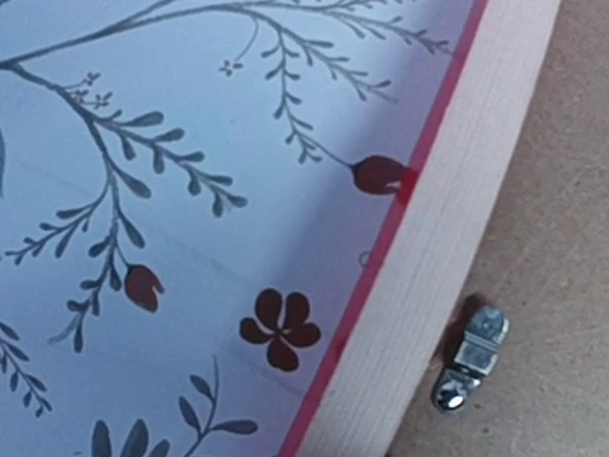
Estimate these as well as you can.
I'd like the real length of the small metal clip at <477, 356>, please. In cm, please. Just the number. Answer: 2.5
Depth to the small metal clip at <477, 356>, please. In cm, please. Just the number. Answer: 10.3
